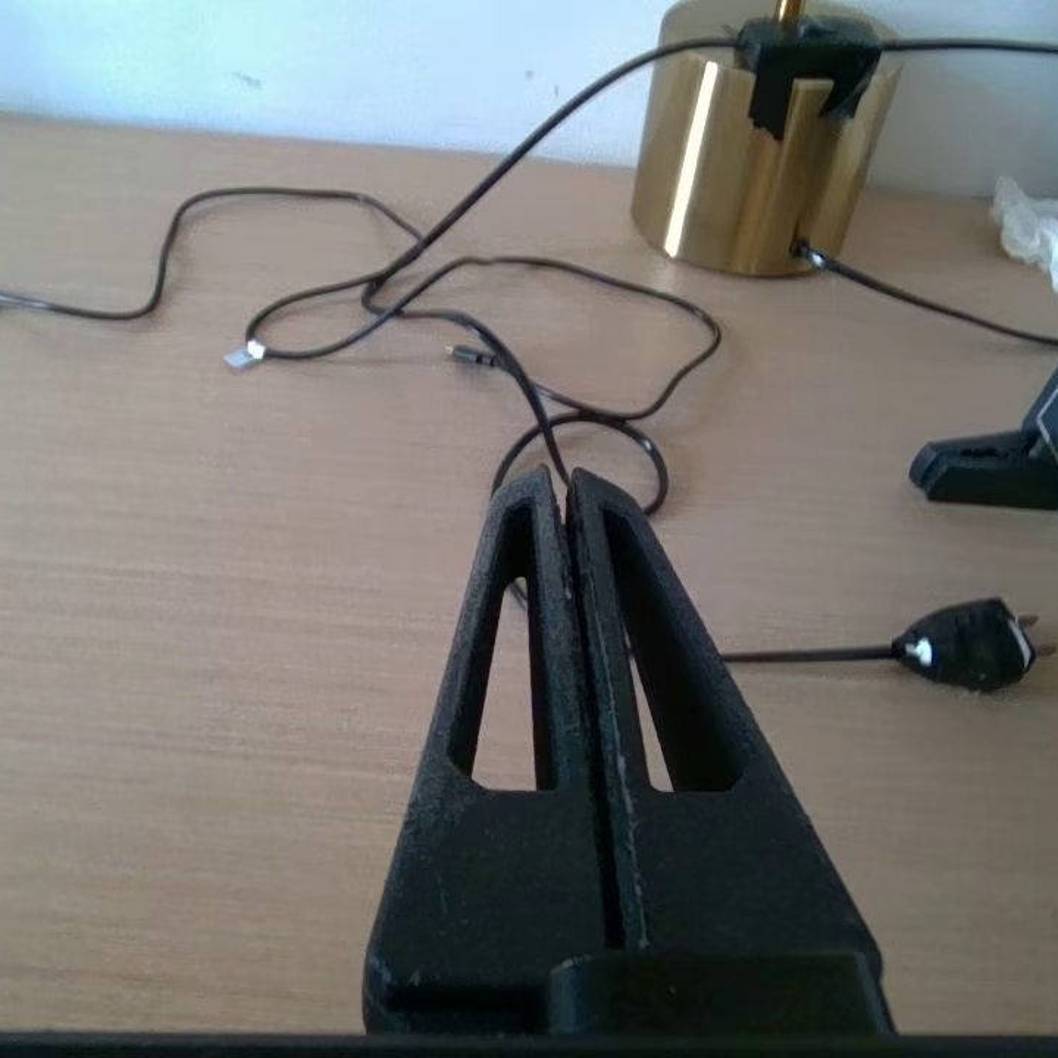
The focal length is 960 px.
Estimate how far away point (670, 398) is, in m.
0.44
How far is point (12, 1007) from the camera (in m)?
0.25
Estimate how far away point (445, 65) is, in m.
0.55
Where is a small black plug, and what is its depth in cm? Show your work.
Position in the image: (964, 648)
Edge pixels: (909, 669), (1025, 630)
Apparent size = sqrt((1025 - 909)^2 + (669 - 630)^2) = 122 px
Actual size ≈ 4.6 cm
Distance = focal length * actual size / apparent size = 960 * 4.6 / 122 = 36.2 cm
